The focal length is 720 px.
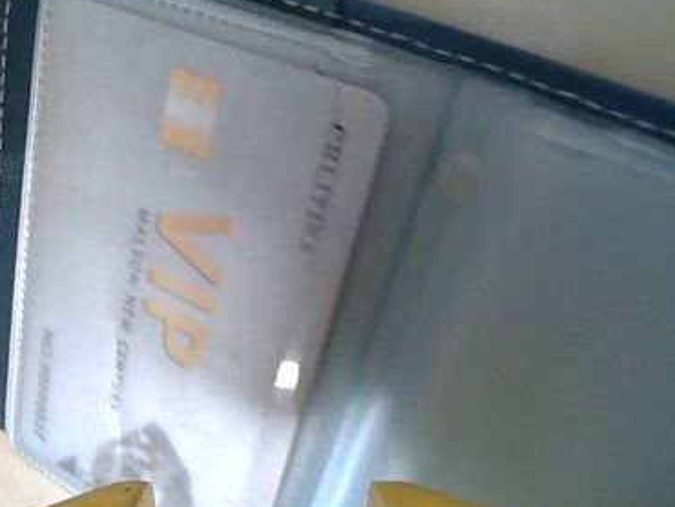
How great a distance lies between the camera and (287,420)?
0.107 meters

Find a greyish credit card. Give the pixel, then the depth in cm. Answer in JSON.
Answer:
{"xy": [194, 265], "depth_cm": 10.5}

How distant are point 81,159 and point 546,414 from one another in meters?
0.076

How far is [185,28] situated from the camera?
3.72 inches

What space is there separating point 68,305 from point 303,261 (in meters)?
0.047

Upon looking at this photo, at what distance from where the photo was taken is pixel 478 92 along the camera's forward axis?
8.5 cm

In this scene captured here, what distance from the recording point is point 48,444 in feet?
0.433

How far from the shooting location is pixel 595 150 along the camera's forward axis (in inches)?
3.23

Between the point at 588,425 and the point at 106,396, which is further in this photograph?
the point at 106,396

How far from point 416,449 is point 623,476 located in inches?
1.01

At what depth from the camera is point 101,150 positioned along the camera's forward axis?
0.106 meters

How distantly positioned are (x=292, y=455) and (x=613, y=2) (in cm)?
7.4

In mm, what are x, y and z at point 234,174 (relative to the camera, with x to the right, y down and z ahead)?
(-14, -11, 97)

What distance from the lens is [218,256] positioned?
4.04 inches

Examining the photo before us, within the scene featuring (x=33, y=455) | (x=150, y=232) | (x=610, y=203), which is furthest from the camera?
(x=33, y=455)

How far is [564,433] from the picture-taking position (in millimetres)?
92

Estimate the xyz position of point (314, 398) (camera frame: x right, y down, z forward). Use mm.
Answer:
(-4, 21, 104)

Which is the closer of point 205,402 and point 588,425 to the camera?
point 588,425
